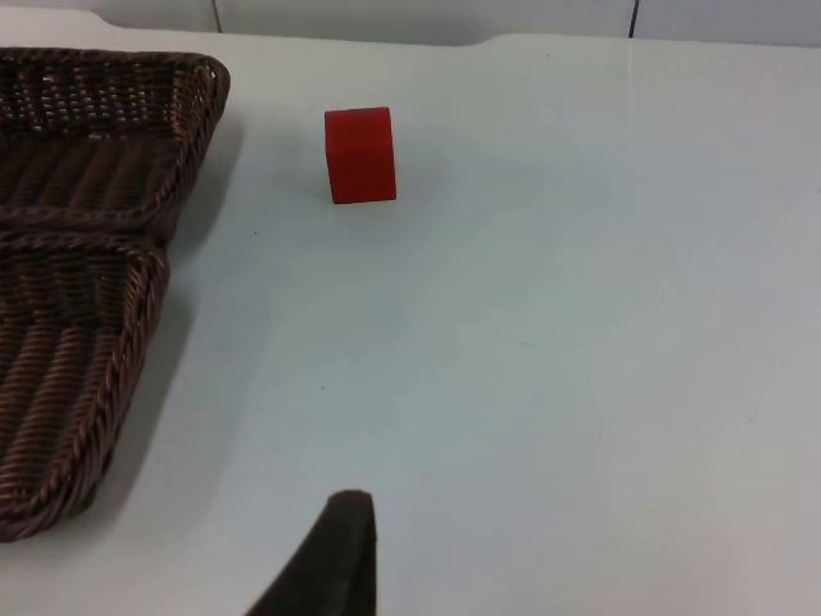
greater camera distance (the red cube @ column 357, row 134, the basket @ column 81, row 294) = red cube
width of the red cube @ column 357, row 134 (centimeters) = 4.7
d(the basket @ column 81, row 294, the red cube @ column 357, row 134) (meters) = 0.216
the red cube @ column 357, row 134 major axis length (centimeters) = 6.7
